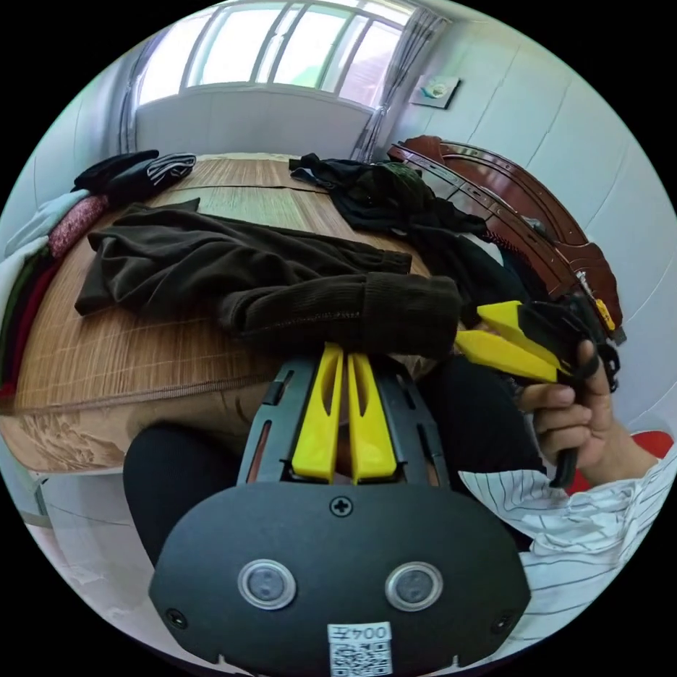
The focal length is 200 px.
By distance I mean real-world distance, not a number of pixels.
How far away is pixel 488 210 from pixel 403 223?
98.5 centimetres

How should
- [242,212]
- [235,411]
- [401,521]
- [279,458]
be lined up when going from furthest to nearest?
1. [242,212]
2. [235,411]
3. [279,458]
4. [401,521]

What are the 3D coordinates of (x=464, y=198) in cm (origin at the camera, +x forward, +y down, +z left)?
(114.1, -106.6, -93.7)

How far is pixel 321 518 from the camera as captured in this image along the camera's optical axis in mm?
40

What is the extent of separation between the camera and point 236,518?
3.8cm

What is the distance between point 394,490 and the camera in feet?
0.15

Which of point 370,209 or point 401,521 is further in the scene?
point 370,209

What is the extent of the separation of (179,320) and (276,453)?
306 mm

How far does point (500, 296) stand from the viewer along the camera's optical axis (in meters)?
0.50

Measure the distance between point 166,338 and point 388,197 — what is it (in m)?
0.83

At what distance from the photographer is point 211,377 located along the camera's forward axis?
0.23 meters

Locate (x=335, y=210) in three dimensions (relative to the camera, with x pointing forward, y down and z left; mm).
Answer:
(671, -476, 14)

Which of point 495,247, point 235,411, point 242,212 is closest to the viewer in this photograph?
point 235,411

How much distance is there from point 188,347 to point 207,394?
0.08 meters

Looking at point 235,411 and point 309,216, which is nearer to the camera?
point 235,411

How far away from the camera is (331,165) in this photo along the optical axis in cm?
72.6

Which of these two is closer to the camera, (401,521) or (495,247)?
(401,521)

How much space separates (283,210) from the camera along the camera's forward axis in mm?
568

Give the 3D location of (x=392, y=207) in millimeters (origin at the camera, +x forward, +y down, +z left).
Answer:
(681, -511, -206)

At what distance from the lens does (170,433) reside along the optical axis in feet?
0.61

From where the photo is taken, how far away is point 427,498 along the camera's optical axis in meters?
0.04

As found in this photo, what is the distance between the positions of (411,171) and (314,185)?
439 mm

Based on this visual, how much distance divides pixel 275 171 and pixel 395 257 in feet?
3.07
